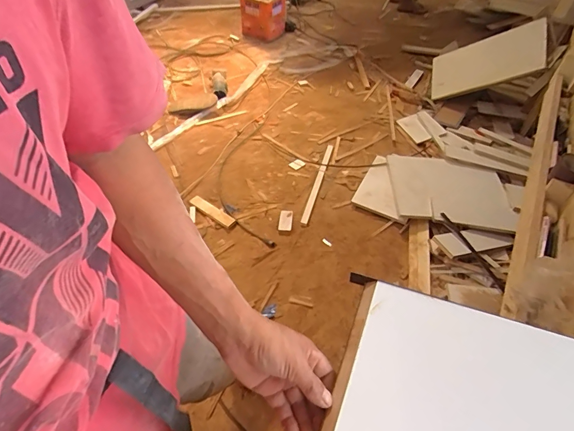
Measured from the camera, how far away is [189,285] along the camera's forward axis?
1.185 ft

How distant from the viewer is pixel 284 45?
2.529m

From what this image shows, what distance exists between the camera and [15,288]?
219 mm

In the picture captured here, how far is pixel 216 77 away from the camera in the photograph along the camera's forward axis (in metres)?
2.088

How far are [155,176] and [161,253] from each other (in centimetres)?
7.3

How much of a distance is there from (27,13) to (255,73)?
220.6 centimetres

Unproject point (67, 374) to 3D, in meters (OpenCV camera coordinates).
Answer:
(-0.143, 0.104, 0.250)

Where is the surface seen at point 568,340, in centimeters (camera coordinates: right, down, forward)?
(29.5, 13.1, 38.9)

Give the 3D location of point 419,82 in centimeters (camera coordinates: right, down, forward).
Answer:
(79.4, -79.2, 224.3)

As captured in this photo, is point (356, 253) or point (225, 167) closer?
point (356, 253)

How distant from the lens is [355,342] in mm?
407

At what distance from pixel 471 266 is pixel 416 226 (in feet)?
0.851

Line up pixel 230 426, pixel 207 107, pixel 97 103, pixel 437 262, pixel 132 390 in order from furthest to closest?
pixel 207 107, pixel 437 262, pixel 230 426, pixel 132 390, pixel 97 103

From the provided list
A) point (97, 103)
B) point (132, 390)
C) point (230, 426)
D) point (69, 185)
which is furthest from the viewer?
point (230, 426)

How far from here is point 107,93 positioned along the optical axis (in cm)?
28.3

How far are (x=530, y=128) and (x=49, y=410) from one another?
6.618 feet

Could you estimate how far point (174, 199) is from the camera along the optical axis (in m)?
0.371

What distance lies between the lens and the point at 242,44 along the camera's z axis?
2.451 m

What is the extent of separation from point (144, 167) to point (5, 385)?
19.5cm

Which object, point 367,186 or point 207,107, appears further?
point 207,107

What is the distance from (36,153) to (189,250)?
182 millimetres

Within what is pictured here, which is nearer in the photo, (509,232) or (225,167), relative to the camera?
(509,232)

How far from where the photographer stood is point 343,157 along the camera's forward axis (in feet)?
5.952
